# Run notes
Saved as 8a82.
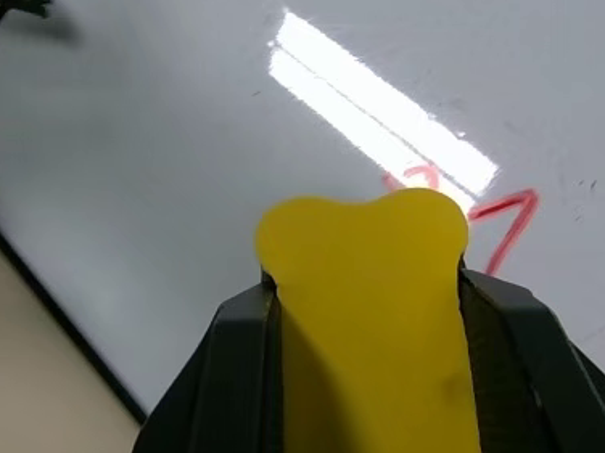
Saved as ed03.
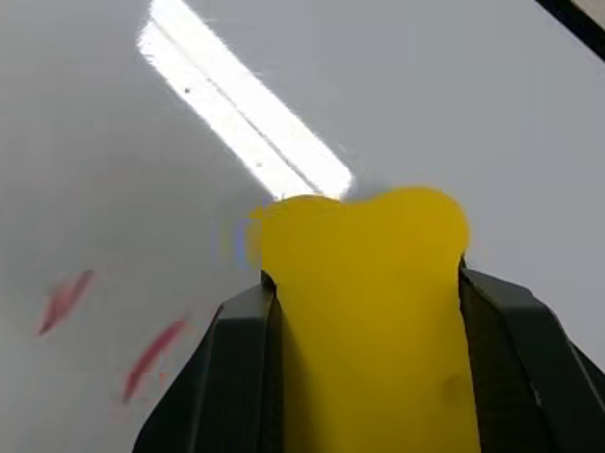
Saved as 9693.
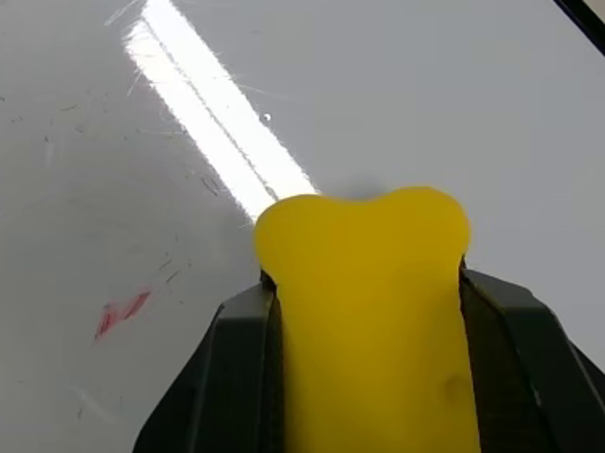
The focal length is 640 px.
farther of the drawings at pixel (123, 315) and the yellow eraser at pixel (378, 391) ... the drawings
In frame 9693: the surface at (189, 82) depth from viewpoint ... 13.1 centimeters
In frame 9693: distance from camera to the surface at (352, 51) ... 13.2 centimeters
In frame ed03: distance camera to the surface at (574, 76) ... 12.7 centimeters
